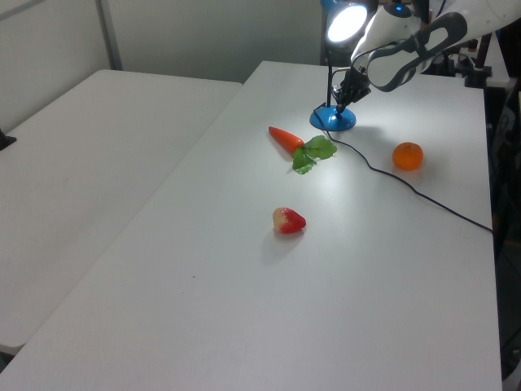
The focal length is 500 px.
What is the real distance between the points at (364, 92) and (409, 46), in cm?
33.5
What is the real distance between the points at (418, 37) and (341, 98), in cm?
38.2
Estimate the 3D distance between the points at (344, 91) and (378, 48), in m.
0.179
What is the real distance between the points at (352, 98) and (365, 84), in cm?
8.4
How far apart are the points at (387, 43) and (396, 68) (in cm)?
12.4
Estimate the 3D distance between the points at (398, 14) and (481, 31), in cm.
21.5
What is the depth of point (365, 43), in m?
1.223
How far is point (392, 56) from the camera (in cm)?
109.5
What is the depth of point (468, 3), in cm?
97.5
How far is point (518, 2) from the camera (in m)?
0.923
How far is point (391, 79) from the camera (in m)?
1.118
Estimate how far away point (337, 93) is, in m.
1.364
